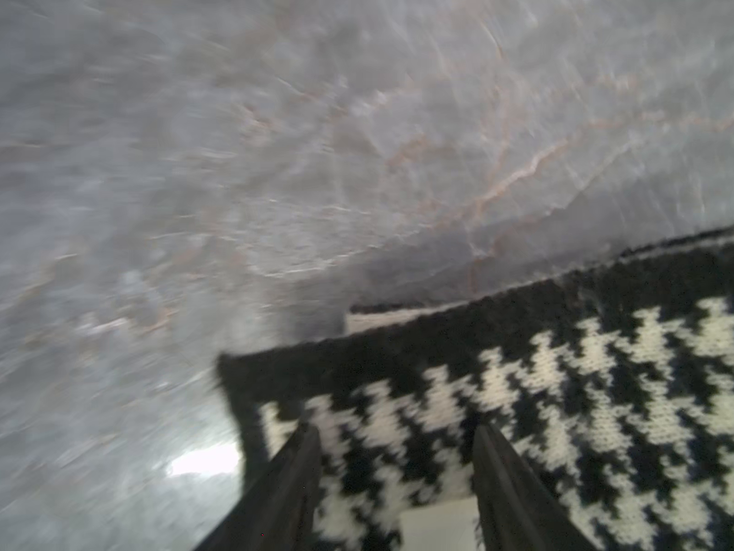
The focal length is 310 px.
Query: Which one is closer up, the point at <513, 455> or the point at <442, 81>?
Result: point at <513, 455>
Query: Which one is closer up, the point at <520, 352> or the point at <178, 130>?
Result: point at <520, 352>
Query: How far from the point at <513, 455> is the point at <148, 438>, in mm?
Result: 150
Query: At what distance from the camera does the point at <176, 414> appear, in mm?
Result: 144
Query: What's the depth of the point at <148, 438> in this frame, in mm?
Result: 144
